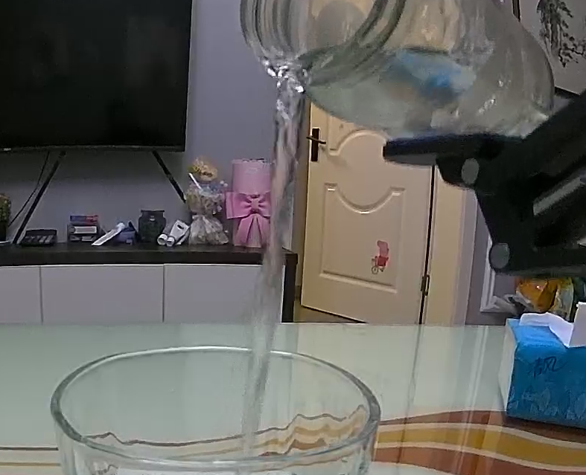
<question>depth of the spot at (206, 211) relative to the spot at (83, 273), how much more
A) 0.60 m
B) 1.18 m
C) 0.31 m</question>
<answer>C</answer>
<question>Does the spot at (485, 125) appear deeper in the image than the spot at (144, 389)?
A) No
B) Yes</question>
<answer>B</answer>
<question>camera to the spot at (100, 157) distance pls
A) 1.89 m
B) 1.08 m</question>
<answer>A</answer>
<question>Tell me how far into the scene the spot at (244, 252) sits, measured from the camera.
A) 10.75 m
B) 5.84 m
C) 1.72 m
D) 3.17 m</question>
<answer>C</answer>
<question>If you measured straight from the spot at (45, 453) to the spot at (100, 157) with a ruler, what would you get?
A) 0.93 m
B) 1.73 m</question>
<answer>B</answer>
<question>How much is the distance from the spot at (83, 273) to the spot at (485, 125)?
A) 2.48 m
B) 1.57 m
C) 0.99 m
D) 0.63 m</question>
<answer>B</answer>
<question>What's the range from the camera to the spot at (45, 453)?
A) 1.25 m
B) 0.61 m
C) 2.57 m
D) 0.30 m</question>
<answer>D</answer>
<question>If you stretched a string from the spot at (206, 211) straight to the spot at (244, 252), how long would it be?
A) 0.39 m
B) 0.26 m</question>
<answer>B</answer>
